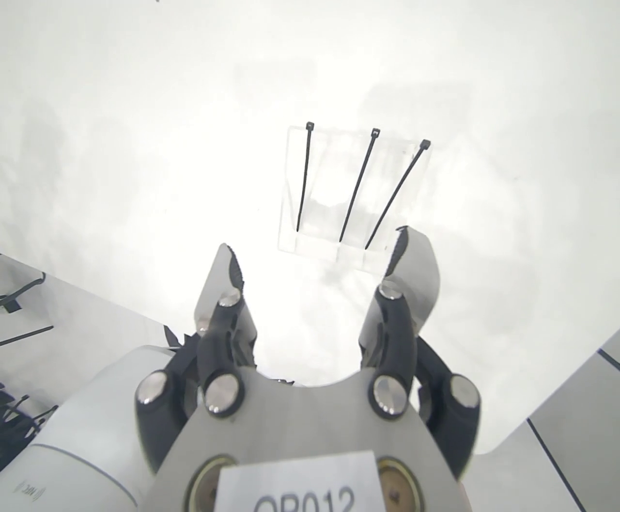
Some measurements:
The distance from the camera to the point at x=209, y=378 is 6 cm.
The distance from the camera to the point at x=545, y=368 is 20 cm.
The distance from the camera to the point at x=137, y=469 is 36 cm.
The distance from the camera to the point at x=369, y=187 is 18 cm.
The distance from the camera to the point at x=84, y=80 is 22 cm.
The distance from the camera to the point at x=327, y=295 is 23 cm.
